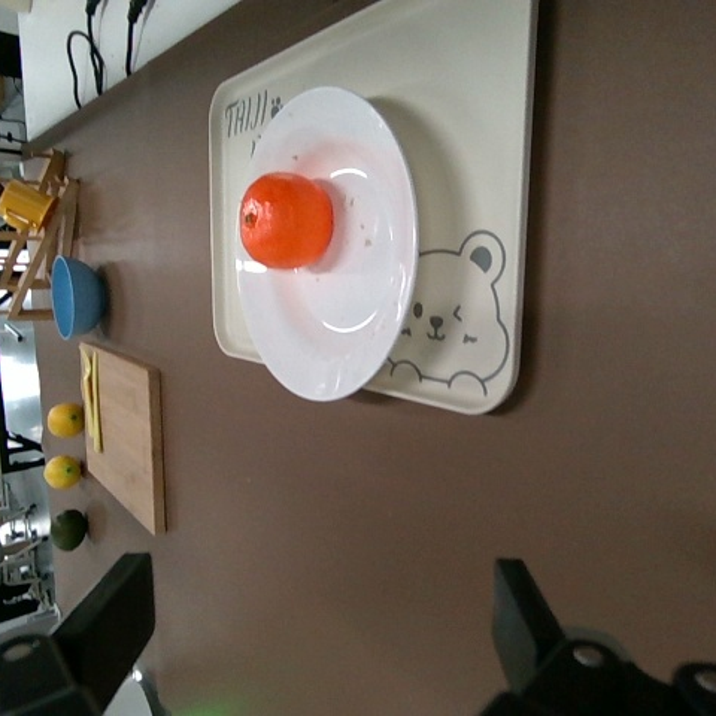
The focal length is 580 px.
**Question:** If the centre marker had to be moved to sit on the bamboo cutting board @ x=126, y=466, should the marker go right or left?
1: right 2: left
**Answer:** 2: left

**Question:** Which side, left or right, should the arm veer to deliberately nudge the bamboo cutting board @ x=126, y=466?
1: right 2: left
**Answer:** 2: left

